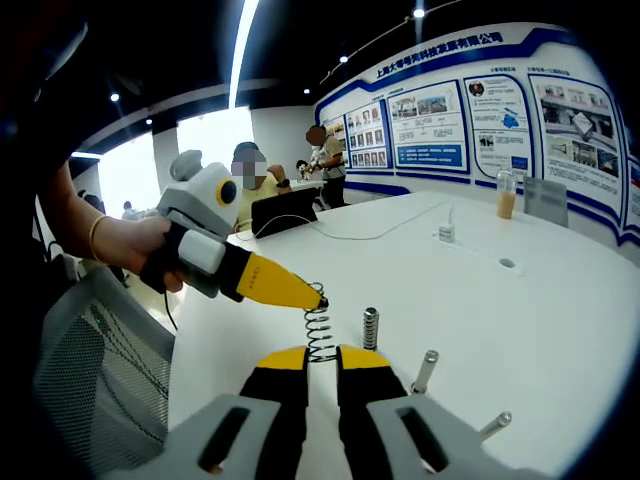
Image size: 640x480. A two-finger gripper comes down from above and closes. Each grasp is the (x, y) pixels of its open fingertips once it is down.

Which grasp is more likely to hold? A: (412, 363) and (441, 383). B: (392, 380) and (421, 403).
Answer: A

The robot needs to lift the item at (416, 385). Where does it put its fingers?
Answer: [[405, 370], [442, 380]]

